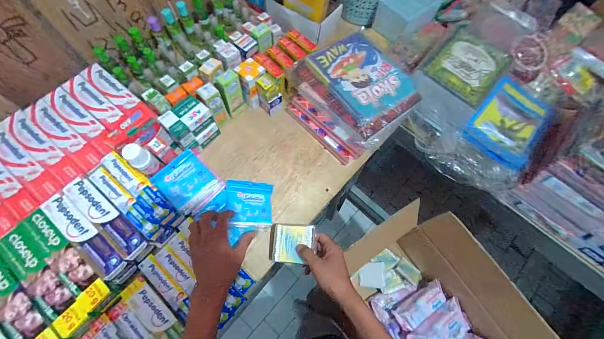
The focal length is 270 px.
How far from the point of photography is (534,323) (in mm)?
587

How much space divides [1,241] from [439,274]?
1006mm

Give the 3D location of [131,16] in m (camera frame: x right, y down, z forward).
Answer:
(-0.422, -0.379, 0.674)

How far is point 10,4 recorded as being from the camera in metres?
0.52

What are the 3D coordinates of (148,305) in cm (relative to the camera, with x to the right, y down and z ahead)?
(-27.9, 24.7, 49.3)

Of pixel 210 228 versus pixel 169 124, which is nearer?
pixel 210 228

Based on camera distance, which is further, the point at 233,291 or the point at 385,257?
the point at 385,257

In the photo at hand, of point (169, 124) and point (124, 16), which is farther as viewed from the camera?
point (124, 16)

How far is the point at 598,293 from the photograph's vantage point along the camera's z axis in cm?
64.1

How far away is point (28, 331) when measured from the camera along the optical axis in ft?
1.42

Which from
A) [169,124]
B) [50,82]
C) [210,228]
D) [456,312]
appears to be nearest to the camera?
[210,228]

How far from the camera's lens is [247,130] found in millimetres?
678

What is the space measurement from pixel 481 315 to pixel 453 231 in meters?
0.25

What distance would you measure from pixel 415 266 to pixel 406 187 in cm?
50.0

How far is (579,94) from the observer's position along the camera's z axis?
25.70 inches

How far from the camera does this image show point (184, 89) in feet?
1.96

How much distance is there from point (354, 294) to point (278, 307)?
2.988 ft

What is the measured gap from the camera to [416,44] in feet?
2.50

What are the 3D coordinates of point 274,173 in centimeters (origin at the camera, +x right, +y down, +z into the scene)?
(-6.5, 1.0, 64.1)

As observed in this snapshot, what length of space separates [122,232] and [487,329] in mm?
904

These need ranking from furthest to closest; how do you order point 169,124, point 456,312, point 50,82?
1. point 456,312
2. point 50,82
3. point 169,124

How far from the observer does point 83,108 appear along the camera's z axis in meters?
0.60

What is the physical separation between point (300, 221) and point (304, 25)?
546 mm
